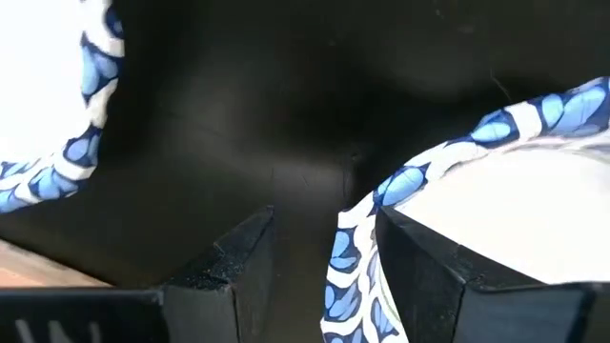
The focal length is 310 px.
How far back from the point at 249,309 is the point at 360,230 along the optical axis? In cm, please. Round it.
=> Roughly 5 centimeters farther from the camera.
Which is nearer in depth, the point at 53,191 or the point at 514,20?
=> The point at 514,20.
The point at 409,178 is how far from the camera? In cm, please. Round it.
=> Approximately 12 centimeters.
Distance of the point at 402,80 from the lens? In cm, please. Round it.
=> That's 14 centimeters.
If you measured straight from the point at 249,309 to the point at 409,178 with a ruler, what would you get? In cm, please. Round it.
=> About 7 centimeters apart.
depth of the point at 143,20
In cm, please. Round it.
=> The depth is 15 centimeters.
